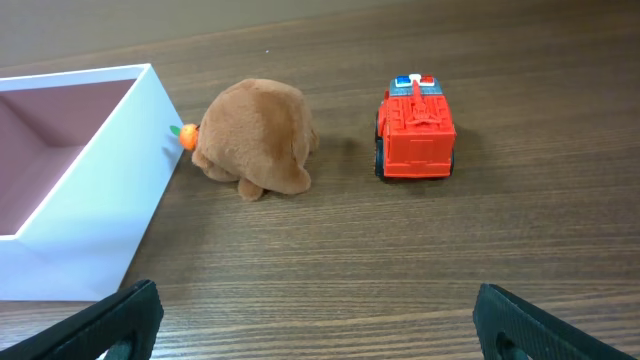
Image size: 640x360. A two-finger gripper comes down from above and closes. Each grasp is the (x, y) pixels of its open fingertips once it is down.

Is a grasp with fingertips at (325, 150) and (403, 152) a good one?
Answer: No

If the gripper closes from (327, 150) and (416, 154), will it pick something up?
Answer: No

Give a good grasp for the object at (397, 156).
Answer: [[365, 138], [459, 120]]

